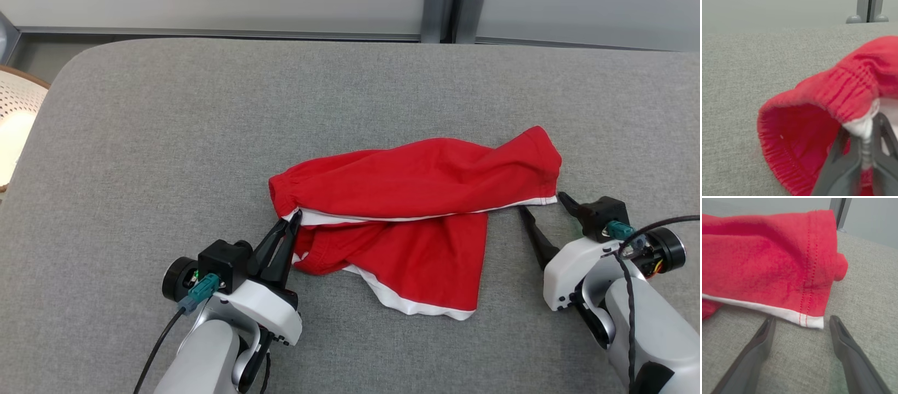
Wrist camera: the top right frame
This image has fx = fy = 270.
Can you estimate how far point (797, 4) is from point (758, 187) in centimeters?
56.0 cm
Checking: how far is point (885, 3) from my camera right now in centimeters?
66.0 cm
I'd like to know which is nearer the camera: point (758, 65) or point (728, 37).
Point (758, 65)
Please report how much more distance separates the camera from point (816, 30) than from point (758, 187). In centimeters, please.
17.8 cm
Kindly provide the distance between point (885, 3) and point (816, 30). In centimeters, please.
40.5 cm
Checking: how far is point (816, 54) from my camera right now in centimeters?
28.1 cm
